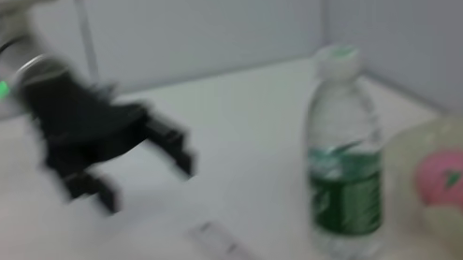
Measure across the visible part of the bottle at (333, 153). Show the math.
True size ≈ 5.5 cm
Edges: (307, 155), (380, 151)
Apparent size = √((380 − 307)² + (155 − 151)²) = 73 px
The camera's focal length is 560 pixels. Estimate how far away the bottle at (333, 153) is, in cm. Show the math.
Distance = focal length × true size ÷ apparent size = 560 × 5.5 ÷ 73 = 42.2 cm
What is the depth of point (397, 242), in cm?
48.6
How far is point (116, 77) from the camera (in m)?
0.894
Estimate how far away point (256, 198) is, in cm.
57.4
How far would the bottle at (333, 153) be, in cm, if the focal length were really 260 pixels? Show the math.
Distance = focal length × true size ÷ apparent size = 260 × 5.5 ÷ 73 = 19.6 cm
